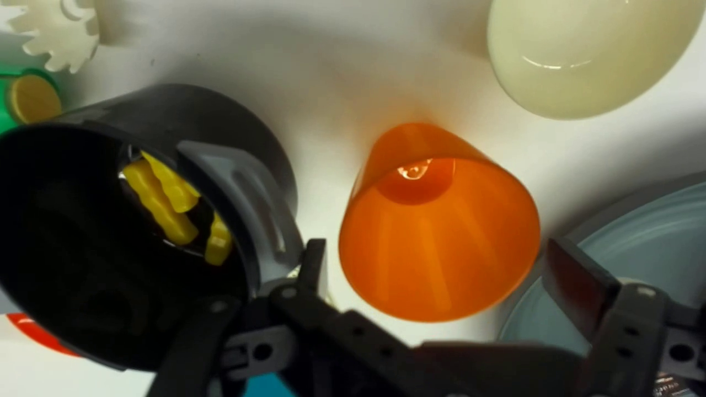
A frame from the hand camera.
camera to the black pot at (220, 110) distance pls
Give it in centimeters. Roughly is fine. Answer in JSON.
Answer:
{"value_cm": 19}
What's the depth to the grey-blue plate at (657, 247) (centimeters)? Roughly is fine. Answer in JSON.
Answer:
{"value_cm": 24}
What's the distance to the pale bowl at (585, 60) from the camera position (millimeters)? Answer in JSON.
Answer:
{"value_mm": 177}
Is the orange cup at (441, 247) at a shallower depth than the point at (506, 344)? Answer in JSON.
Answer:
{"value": false}
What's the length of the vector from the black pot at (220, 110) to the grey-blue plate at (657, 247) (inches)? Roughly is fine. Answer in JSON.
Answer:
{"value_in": 10}
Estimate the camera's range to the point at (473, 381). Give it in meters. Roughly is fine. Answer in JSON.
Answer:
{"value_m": 0.08}
